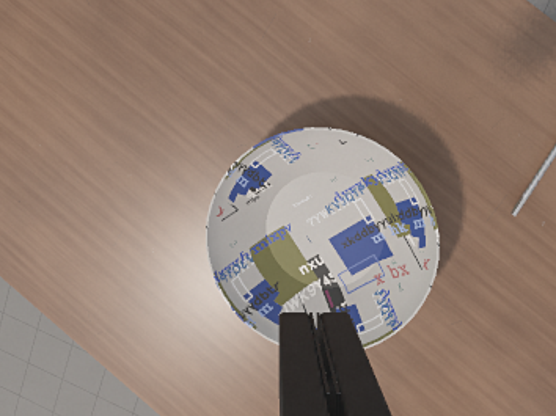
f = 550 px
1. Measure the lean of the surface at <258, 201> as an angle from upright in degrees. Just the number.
45
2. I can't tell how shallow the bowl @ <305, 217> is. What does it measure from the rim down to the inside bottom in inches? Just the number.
1.2
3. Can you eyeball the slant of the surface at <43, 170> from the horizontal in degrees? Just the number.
0
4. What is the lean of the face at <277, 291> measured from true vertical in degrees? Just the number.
44
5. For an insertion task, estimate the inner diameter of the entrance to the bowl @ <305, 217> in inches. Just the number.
4.5
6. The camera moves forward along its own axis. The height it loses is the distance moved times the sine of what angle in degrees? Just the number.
74
